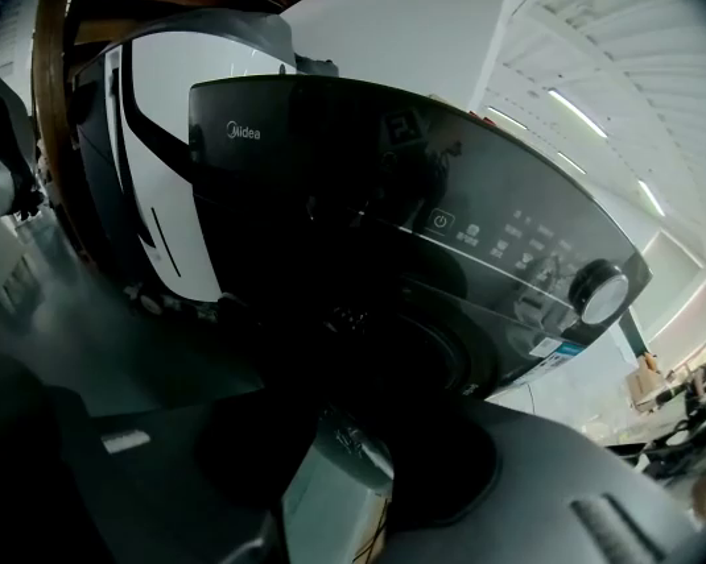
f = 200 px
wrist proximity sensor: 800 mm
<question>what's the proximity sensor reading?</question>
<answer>The wrist proximity sensor reads 800 mm.</answer>
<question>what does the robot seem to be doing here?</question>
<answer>It looks like it's working at the front of a washing machine, but the exact step isn't clear.</answer>
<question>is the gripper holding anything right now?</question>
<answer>can't tell, too dark between the fingers</answer>
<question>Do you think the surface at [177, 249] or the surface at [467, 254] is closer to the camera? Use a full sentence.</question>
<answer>In the depth comparison of the surface at [177, 249] and the surface at [467, 254], the closer one is the surface at [467, 254].</answer>
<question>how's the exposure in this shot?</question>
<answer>The middle is very dark and loses most detail, while the upper right is much brighter.</answer>
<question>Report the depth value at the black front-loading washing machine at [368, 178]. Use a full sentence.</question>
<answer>The camera is separated from the black front-loading washing machine at [368, 178] by 5.5 inches.</answer>
